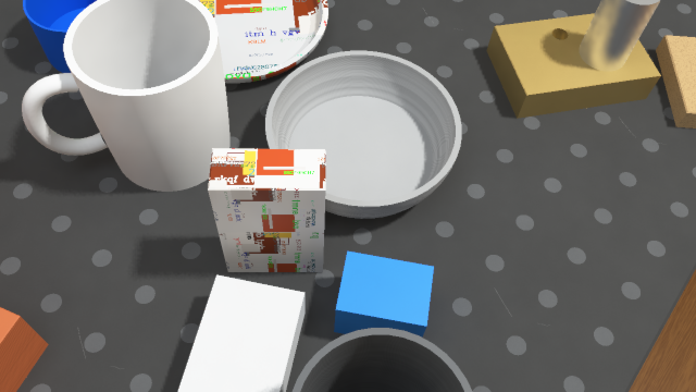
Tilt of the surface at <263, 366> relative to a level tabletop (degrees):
0
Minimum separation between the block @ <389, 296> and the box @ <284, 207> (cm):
1.3
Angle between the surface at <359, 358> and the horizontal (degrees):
90
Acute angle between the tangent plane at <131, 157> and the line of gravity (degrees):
3
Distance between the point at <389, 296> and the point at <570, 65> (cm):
21.4
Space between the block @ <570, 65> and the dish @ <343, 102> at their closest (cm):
5.4
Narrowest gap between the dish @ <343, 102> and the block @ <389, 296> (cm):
2.7
